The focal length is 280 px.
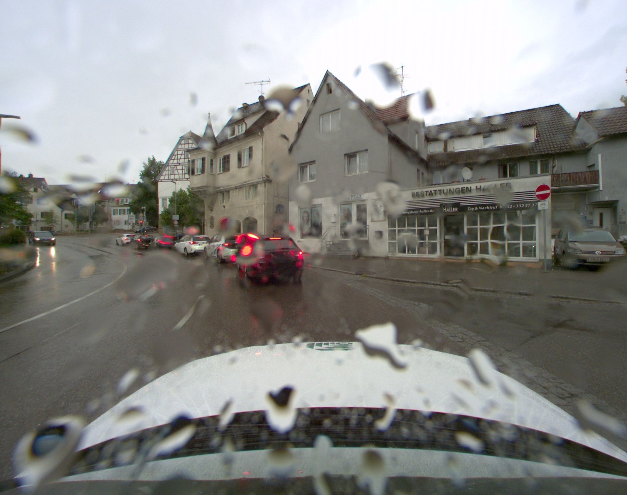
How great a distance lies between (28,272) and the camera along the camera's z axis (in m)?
13.2

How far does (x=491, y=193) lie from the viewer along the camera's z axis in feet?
40.8

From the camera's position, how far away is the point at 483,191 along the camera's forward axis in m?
12.6

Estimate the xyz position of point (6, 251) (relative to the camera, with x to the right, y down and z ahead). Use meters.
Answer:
(-13.22, 0.13, 12.95)

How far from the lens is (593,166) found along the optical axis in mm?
17802

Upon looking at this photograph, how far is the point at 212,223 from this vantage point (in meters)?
27.8

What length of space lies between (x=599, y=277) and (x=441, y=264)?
491 cm

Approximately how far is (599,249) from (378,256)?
30.0ft

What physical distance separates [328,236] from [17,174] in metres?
16.2

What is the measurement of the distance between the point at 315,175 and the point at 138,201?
2662 inches

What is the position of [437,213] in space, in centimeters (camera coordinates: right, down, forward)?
(607, -165, 1351)

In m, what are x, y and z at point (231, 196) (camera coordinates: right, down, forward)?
(-7.22, -4.53, 25.40)

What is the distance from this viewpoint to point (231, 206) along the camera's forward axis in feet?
83.4

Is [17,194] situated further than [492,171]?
No

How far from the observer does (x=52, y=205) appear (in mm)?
67050

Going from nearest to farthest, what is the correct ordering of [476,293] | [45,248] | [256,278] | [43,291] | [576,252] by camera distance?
[476,293] < [256,278] < [43,291] < [576,252] < [45,248]

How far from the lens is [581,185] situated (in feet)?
57.4

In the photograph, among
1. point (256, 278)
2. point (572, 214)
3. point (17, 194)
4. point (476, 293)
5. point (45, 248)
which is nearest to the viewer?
point (476, 293)

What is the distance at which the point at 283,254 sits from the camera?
8420 millimetres

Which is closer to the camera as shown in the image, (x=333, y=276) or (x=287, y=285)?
(x=287, y=285)

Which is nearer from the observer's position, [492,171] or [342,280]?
[342,280]

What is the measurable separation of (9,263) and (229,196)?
15.1m

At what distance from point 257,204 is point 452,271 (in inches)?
643
